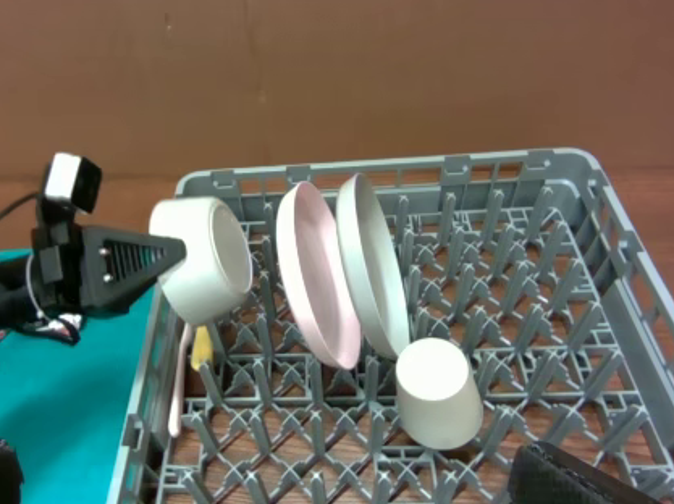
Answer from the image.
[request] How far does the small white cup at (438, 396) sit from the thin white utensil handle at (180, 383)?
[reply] 26 cm
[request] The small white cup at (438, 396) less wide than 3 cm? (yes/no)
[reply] No.
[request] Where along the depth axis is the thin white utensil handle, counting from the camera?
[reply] Maybe 54 cm.
